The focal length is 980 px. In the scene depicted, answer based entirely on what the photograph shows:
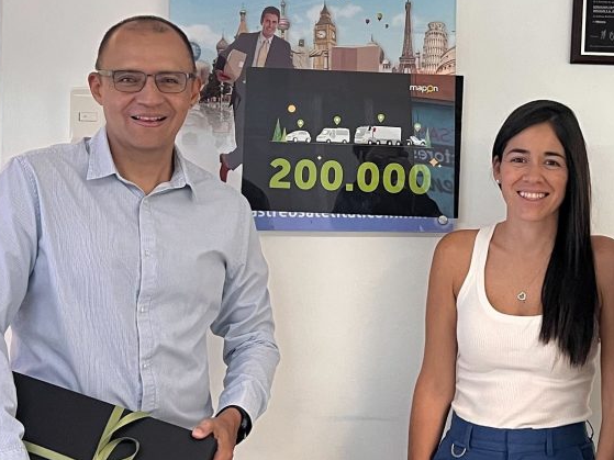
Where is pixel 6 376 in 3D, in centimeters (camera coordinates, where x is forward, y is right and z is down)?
(173, -50, 24)

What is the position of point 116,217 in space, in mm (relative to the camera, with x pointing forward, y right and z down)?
(1873, -351, -24)

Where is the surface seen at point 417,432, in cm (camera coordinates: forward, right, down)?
(211, 24, 43)

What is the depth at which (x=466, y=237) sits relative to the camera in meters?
2.12

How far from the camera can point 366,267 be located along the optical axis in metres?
2.45

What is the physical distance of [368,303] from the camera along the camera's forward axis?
8.07ft

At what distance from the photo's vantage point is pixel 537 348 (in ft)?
6.43

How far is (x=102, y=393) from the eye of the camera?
6.04ft

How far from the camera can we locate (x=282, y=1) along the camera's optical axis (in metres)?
2.40

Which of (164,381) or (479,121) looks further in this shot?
(479,121)

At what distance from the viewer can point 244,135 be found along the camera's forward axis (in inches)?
95.7

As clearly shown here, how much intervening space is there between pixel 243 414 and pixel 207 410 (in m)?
0.09

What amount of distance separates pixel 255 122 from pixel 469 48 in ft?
1.83

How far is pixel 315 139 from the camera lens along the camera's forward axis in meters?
2.41

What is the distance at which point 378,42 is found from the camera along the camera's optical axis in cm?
238

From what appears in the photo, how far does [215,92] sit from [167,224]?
615mm

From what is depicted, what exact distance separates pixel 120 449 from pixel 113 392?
15 centimetres

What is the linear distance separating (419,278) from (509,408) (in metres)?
0.55

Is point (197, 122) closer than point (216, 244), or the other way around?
point (216, 244)

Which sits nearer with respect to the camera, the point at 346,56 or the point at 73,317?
the point at 73,317

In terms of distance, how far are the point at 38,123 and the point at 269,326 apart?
2.75 feet
